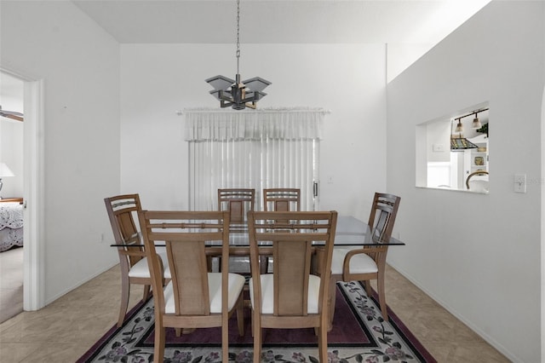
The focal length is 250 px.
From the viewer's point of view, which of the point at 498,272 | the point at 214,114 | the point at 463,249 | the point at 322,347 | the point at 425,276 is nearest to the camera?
the point at 322,347

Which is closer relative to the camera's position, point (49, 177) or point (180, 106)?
point (49, 177)

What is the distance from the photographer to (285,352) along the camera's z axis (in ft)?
5.50

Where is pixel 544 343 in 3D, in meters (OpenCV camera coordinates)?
(1.57, 0.94, 1.45)

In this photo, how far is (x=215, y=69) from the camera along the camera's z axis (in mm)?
3537

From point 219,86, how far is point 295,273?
1.47m

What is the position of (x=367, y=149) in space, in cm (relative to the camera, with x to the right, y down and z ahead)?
(135, -45, 355)

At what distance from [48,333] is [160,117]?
104 inches

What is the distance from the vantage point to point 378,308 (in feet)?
7.24

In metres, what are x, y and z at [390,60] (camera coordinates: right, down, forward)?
(1.64, -1.68, 3.48)

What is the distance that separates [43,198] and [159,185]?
4.39ft

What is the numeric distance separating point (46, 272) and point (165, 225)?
6.70ft

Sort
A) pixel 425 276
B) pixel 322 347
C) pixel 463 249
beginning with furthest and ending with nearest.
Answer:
pixel 425 276, pixel 463 249, pixel 322 347

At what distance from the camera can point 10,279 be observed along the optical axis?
284cm

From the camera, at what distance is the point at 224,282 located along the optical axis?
1355 mm

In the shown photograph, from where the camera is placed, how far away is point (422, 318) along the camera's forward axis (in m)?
2.09

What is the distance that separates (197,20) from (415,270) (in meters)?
3.80

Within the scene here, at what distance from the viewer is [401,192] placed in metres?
3.10

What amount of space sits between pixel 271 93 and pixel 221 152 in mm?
1085

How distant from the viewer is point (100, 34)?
3129mm

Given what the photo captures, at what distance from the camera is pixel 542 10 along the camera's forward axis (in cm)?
146

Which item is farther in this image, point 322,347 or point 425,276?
point 425,276

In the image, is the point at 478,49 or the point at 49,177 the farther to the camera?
the point at 49,177
